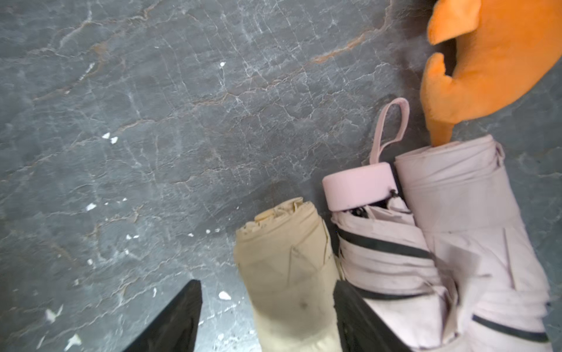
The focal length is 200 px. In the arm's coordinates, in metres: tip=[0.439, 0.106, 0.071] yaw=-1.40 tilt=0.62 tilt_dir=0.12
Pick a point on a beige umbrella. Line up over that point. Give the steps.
Beige umbrella: pixel (288, 274)
Spot straight below the gripper: (279, 282)
Offset right in the picture: about 0.005 m
Offset up in the picture: about 0.003 m
Picture right, in the arm's axes = (cos(yaw), sin(yaw)) = (cos(-1.40), sin(-1.40)) = (0.170, -0.985)
Picture up, in the arm's axes = (-sin(yaw), cos(yaw)) = (0.985, 0.170)
Move = offset right * picture right + offset up * picture up = 0.005 * (0.170, -0.985) + 0.003 * (0.985, 0.170) = (0.004, -0.004) m
New position = tip + move = (0.439, 0.106) + (0.004, -0.004) = (0.443, 0.102) m
Distance to move = sqrt(0.004^2 + (-0.004)^2) = 0.006 m
Already lined up (within 0.02 m)? 0.006 < 0.02, so yes
